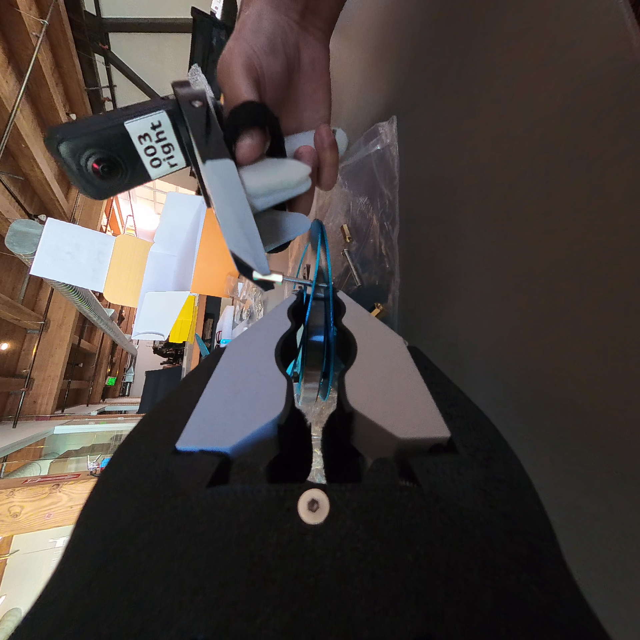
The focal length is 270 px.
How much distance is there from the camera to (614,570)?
0.238 ft

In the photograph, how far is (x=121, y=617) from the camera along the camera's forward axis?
0.04 metres

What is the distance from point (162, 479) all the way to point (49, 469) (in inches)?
183.55

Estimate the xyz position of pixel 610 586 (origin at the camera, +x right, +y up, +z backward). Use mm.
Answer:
(79, -72, -73)

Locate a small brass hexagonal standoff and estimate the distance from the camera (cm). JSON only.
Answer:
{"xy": [266, 276], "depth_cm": 13.6}

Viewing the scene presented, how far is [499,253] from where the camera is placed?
0.364 feet

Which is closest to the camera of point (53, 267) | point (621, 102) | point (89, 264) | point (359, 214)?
point (621, 102)

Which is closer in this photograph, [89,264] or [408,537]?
[408,537]

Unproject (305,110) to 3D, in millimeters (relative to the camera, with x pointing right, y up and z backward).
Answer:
(-11, 162, -208)

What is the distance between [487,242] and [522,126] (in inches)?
1.87

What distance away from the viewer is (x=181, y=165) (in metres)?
0.22

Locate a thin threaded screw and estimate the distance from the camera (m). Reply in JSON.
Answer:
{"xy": [304, 282], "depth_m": 0.138}

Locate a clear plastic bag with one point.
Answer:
[367,193]

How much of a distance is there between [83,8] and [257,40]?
8188 millimetres

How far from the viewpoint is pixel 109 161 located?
18.7 cm

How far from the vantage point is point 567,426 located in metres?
0.09

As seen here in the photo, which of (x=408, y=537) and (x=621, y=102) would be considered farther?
(x=621, y=102)

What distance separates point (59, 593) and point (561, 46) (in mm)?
207

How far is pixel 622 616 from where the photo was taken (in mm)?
70

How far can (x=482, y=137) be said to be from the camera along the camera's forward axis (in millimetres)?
125
